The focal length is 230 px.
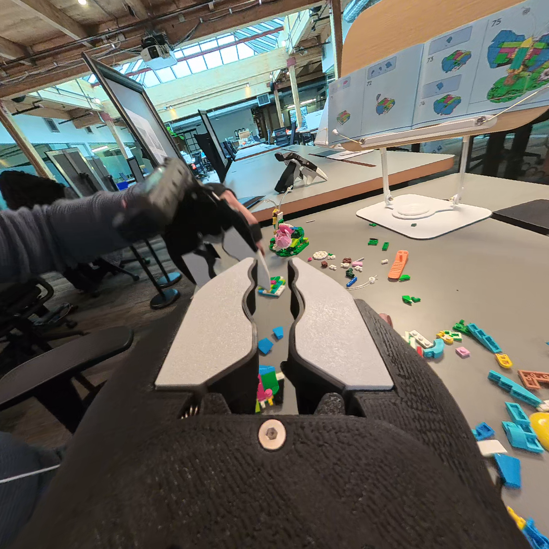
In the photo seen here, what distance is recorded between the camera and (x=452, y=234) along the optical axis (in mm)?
411

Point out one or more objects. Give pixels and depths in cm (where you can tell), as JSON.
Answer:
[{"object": "instruction booklet", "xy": [445, 83], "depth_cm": 37.5}, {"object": "small assembly", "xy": [274, 287]}, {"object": "white stand", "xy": [421, 214], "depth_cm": 48.7}, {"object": "larger assembly", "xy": [267, 386], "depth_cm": 24.1}, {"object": "orange brick separator", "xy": [398, 264], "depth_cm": 37.0}]

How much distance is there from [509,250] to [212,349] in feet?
1.504

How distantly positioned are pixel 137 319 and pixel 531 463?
2019 millimetres

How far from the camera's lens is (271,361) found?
11.02 inches

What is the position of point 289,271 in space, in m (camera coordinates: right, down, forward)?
(0.008, -0.002, 0.122)

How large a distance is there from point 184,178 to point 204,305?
192 mm

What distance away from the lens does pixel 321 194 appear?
2.164 feet

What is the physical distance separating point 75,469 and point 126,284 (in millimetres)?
2748

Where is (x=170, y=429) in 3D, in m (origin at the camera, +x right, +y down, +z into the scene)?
(-0.023, 0.034, 0.051)

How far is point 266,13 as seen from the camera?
4586 mm

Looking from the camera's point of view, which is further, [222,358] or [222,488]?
[222,358]

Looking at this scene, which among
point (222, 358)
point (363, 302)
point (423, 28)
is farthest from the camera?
point (423, 28)

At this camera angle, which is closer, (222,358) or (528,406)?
(222,358)

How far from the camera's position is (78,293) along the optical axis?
8.118ft

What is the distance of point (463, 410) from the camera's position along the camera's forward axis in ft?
0.631

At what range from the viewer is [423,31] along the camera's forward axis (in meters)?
0.380

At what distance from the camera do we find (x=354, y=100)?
19.08 inches
